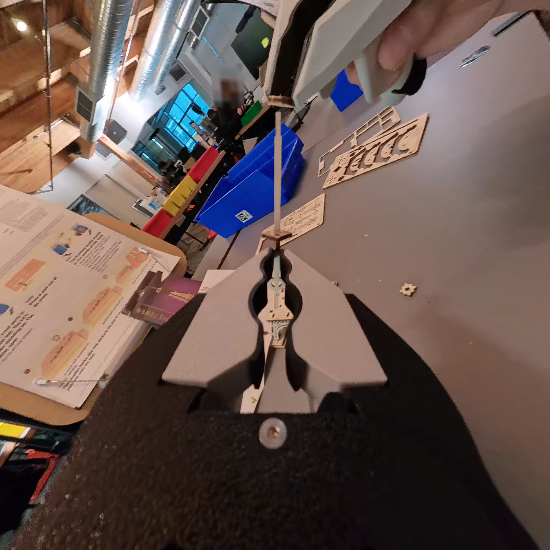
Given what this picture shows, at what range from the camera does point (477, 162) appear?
0.798 ft

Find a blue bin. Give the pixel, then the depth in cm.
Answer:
[253,193], 52.8 cm

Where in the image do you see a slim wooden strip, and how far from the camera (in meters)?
(277, 178), 0.134 meters

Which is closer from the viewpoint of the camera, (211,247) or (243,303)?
(243,303)

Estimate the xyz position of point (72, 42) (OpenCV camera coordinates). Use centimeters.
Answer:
(-322.3, -369.6, 366.5)

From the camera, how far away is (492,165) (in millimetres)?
229

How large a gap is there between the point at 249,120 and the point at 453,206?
348.1cm

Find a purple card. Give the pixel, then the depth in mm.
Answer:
[175,293], 409 mm

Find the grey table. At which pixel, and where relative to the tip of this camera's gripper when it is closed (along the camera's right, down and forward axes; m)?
(458, 344), offset (0.134, 0.065, 0.015)

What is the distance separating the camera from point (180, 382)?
6.4cm

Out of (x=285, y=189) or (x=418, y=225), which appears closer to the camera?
(x=418, y=225)

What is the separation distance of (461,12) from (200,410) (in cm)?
24.1

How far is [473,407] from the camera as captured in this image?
0.476 feet

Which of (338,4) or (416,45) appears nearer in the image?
(338,4)

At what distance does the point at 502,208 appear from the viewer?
0.199m

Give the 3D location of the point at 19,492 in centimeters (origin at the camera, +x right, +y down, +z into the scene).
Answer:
(-167.8, 142.8, 151.4)

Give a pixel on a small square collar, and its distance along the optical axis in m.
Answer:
(275, 237), 0.138 m

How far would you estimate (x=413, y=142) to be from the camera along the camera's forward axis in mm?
333

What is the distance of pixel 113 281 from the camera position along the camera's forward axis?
1.418 ft

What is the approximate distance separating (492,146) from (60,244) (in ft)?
2.167

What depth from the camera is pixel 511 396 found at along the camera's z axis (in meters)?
0.137

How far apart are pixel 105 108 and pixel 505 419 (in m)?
6.393

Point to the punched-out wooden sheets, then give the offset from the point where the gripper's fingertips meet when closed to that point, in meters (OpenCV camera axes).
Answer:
(377, 149), offset (0.174, -0.198, 0.237)
